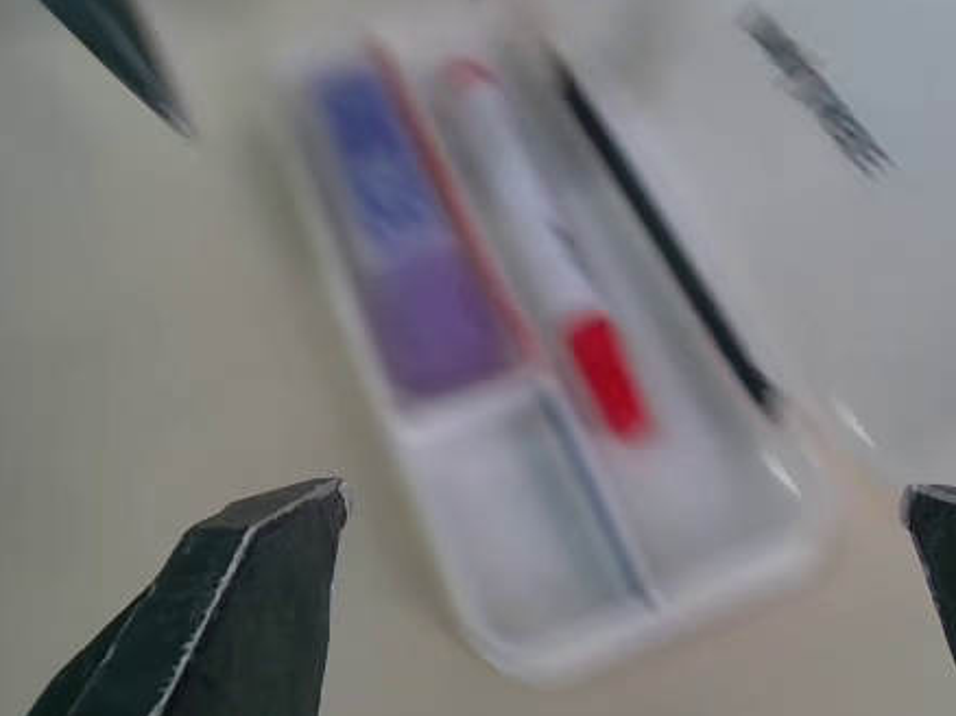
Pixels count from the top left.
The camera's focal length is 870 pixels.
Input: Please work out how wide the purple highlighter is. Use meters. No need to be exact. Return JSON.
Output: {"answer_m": 0.03}
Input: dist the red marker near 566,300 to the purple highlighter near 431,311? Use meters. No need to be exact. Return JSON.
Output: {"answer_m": 0.03}
